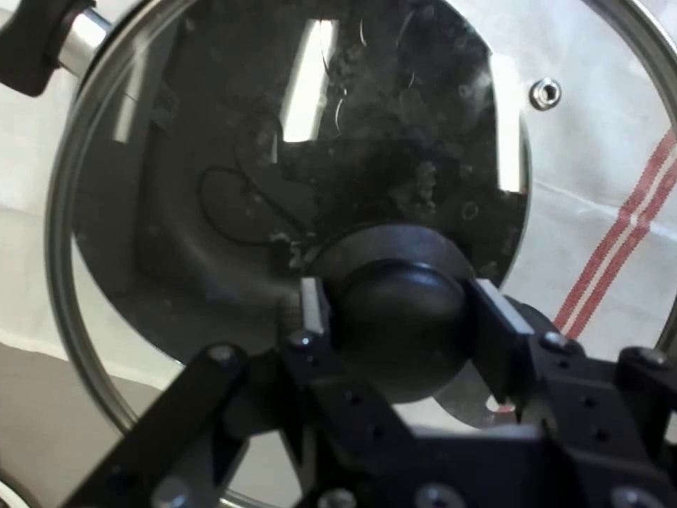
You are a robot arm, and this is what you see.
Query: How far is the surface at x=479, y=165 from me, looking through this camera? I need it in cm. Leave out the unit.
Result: 20.0
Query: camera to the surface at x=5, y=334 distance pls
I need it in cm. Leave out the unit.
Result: 45.9
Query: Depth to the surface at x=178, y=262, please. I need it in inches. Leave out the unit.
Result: 8.0
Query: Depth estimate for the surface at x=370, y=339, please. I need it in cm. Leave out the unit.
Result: 15.3
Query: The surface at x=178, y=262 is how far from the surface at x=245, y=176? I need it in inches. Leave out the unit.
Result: 1.8
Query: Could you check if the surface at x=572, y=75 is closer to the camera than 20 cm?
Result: Nope
